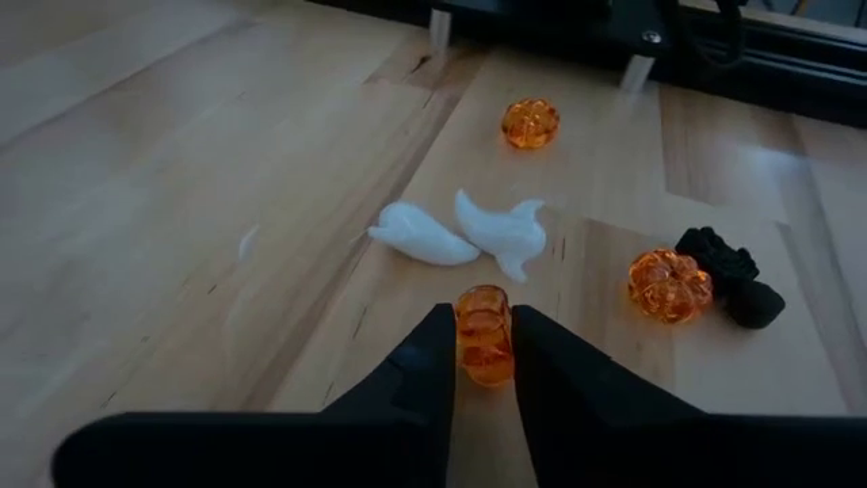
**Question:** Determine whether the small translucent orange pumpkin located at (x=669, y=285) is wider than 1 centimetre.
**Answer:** Yep.

